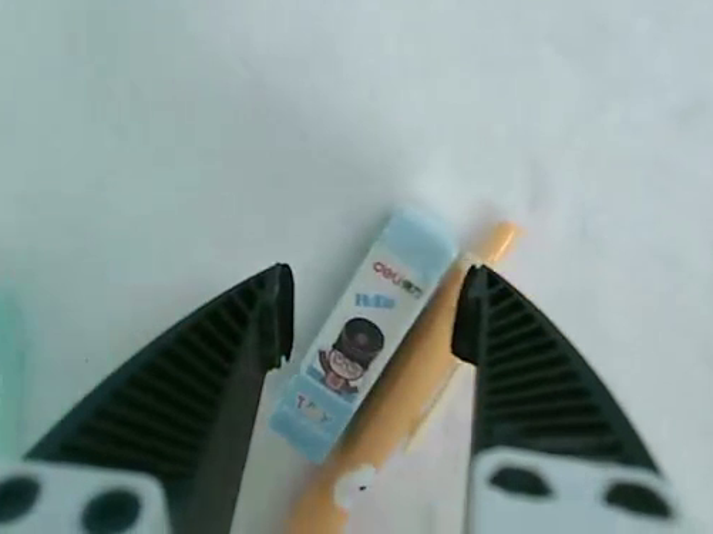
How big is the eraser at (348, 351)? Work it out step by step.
Actual size ≈ 6.8 cm
Edges: (290, 443), (435, 218)
Apparent size = √((435 - 290)² + (443 - 218)²) = 268 px
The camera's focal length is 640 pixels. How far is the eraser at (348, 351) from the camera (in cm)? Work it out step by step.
Depth = focal length × actual size / apparent size = 640 × 6.8 / 268 = 16.2 cm
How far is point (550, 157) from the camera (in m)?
0.156
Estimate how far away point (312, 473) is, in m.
0.177
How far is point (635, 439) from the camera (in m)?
0.084
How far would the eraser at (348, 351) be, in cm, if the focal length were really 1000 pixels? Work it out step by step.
Depth = focal length × actual size / apparent size = 1000 × 6.8 / 268 = 25.4 cm
